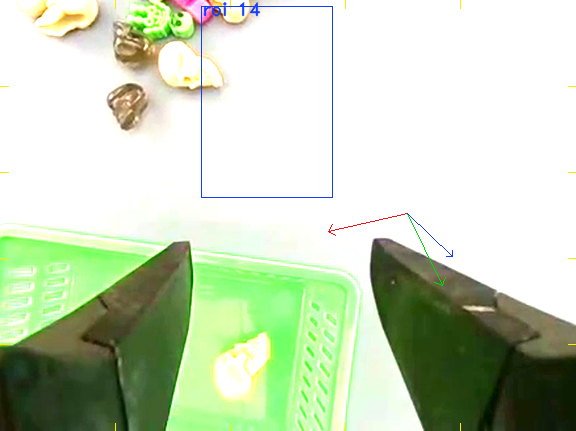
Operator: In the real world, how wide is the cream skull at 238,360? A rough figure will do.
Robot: 0.02 meters.
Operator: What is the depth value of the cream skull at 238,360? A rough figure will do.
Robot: 0.20 meters.
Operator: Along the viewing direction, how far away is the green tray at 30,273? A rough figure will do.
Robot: 0.20 meters.
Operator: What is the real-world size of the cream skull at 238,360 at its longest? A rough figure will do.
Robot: 0.03 meters.
